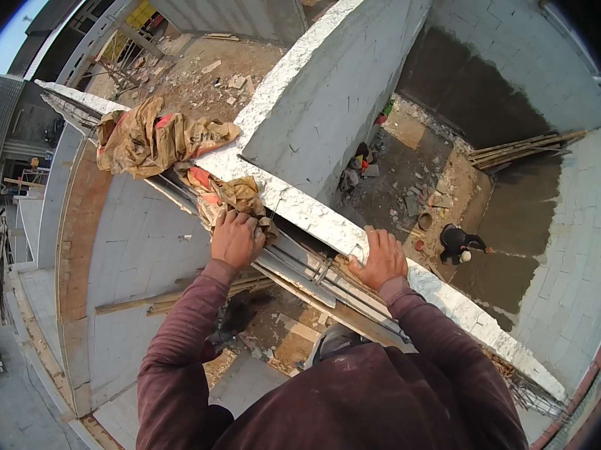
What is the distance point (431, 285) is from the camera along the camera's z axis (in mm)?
468

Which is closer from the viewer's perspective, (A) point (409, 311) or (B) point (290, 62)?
(A) point (409, 311)

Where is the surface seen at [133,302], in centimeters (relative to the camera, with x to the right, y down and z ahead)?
(-152.8, 68.5, 161.9)

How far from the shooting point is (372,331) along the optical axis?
0.537m

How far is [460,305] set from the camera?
446 millimetres

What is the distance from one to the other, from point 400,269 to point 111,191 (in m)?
1.409

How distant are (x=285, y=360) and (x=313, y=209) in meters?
5.143

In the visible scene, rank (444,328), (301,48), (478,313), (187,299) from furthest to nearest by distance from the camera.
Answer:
1. (301,48)
2. (478,313)
3. (187,299)
4. (444,328)

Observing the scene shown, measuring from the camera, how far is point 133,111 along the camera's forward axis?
56.9cm

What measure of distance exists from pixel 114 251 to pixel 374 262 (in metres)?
1.605

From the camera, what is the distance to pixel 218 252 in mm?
425

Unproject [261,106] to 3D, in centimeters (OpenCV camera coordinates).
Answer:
(-9.5, -30.7, 53.1)

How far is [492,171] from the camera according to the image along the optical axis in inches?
157.68

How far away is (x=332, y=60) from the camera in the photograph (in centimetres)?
61.7

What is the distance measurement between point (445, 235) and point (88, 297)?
5.215 meters

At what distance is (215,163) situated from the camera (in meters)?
0.545

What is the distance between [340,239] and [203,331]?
33.5cm

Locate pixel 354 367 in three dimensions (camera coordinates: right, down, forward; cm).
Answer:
(8.2, 20.7, 28.8)

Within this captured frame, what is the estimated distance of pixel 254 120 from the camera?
529 mm

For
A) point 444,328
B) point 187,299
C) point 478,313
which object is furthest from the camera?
point 478,313

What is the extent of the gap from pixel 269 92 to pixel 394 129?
489.0 centimetres

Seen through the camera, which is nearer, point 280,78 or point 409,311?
point 409,311

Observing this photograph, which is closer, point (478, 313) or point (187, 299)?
point (187, 299)
